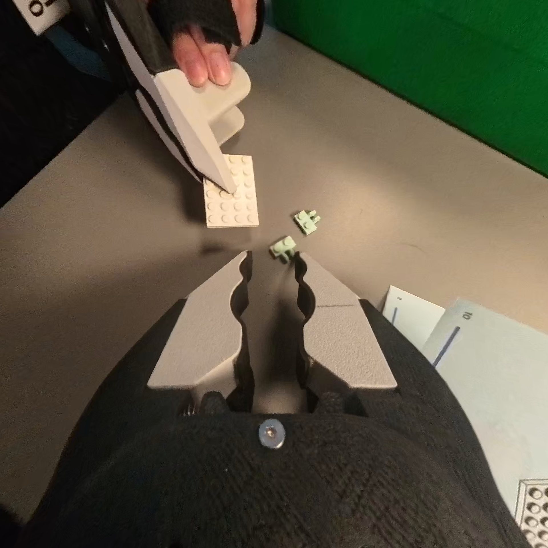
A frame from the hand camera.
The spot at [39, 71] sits 8.1 inches from the camera.
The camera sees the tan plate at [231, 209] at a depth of 5.7 inches.
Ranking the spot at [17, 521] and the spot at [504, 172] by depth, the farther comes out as the spot at [504, 172].
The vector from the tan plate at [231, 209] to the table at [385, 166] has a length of 4.7 inches.
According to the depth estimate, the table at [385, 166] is 6.7 inches from the camera.
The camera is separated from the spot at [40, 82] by 8.1 inches.
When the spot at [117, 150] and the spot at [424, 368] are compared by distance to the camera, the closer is the spot at [424, 368].
